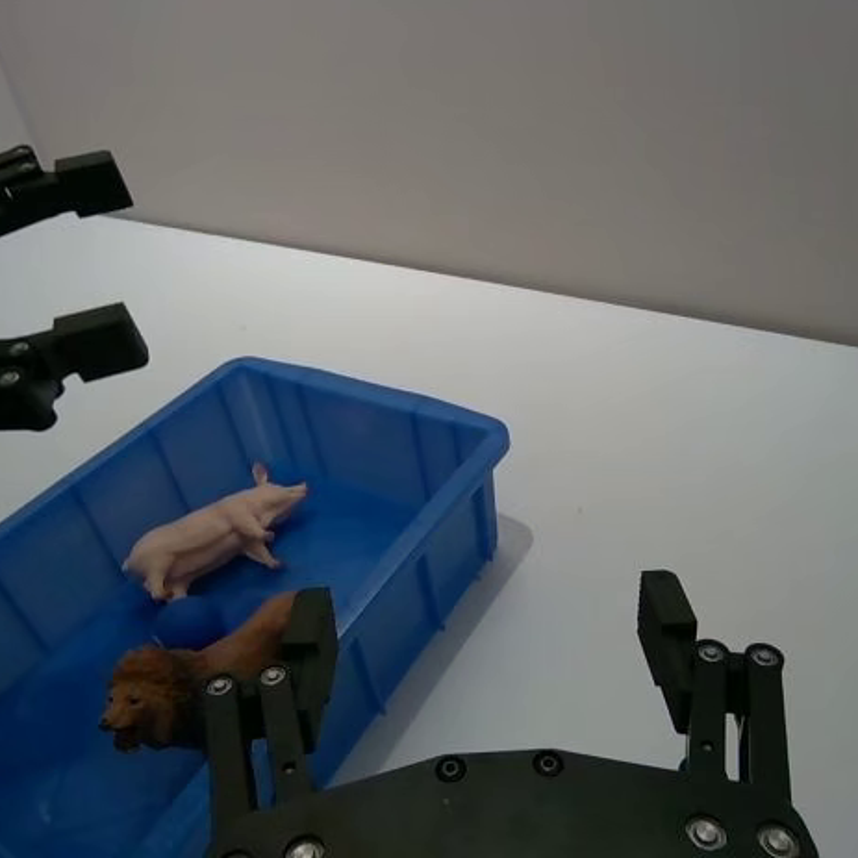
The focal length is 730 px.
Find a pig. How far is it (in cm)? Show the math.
Pixel: (223, 534)
Opposite edges: (145, 589), (306, 493)
Apparent span = √((306 - 145)² + (589 - 493)²) = 187 px
Real span ≈ 9.0 cm
Depth = focal length × real span / apparent span = 730 × 9.0 / 187 = 35.1 cm
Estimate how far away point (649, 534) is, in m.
0.37
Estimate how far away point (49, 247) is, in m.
0.78
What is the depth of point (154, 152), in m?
0.74
